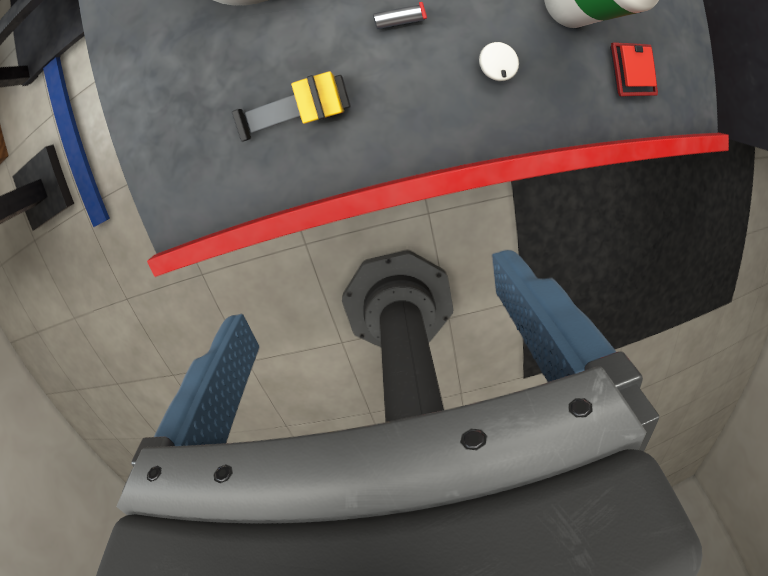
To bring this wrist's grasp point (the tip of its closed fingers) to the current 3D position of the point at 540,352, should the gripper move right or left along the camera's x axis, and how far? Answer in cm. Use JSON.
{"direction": "right", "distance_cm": 5.6}

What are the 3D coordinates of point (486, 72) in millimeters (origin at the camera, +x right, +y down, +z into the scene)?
(127, -266, 379)

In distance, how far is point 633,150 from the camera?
42.1 centimetres

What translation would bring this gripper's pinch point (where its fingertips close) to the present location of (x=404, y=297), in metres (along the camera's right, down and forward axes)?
(0.086, 0.030, 1.229)

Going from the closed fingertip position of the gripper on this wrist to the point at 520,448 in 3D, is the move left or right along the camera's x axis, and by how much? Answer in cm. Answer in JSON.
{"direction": "right", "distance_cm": 3.0}

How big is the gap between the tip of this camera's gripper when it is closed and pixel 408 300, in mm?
1241

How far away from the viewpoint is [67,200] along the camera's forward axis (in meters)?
1.187

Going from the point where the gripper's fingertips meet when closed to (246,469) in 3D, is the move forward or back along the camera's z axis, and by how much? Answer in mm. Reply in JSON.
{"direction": "back", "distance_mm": 91}

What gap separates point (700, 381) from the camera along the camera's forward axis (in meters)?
2.042

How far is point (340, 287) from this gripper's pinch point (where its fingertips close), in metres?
1.366

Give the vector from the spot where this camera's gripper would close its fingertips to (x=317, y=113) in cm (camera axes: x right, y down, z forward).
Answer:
(-6.9, -20.5, 21.9)

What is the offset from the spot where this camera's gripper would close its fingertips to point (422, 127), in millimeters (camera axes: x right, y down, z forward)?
(57, -214, 279)

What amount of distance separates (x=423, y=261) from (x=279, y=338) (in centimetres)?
75.4

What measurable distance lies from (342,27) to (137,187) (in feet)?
1.220

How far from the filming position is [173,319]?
5.094 feet

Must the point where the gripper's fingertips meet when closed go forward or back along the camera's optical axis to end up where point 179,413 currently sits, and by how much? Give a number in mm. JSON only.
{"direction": "back", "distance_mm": 54}

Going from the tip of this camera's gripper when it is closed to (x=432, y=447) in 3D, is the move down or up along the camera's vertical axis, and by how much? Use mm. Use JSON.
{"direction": "down", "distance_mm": 22}

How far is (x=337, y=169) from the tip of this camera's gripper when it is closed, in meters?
0.347

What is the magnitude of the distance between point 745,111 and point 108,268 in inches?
98.27

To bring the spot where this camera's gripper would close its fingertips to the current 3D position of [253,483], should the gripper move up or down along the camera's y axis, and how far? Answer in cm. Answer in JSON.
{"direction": "down", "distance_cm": 3.1}
